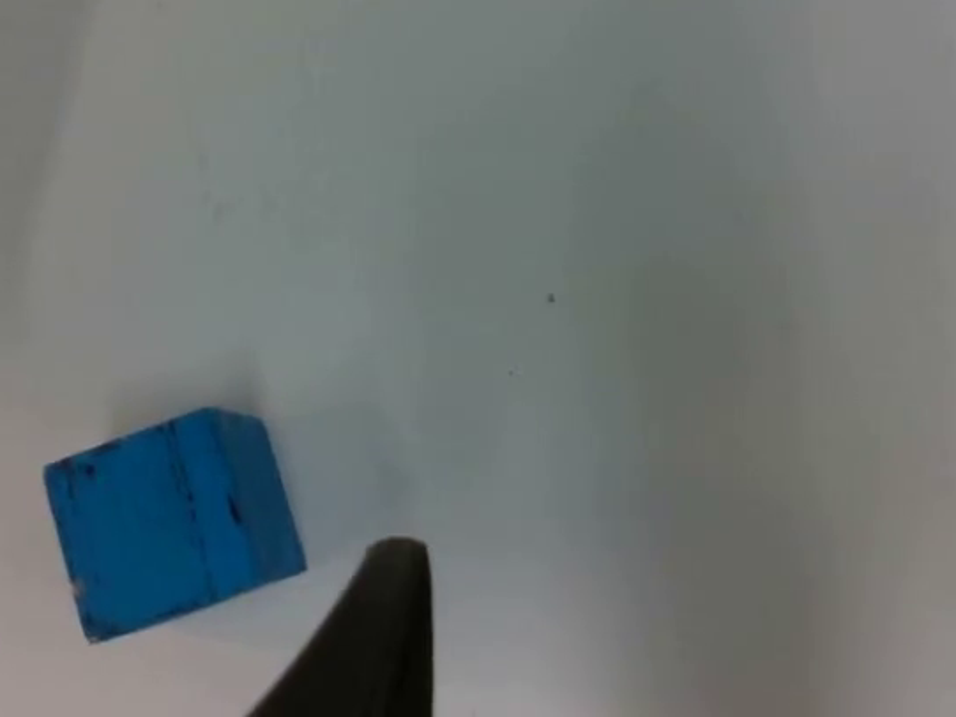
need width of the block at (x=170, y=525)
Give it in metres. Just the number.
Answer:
0.064
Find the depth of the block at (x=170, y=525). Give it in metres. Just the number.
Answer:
0.287
